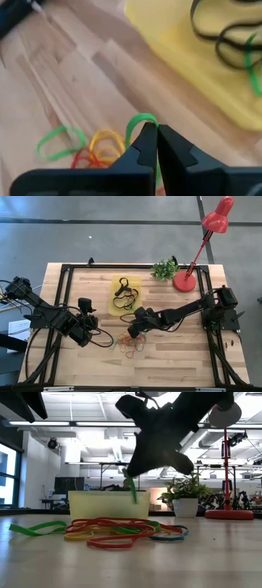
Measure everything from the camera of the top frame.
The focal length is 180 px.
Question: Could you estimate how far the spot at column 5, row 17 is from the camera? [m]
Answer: approx. 0.380 m

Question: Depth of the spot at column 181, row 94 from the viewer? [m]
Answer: approx. 0.203 m

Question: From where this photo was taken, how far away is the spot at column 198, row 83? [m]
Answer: approx. 0.200 m

